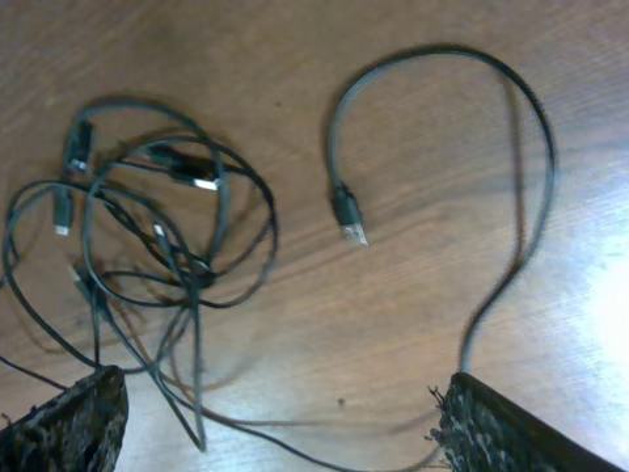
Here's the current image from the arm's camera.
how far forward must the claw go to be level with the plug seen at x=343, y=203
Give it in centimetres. Around 15.6 cm.
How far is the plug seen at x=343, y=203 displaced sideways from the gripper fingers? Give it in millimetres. 30 mm to the right.
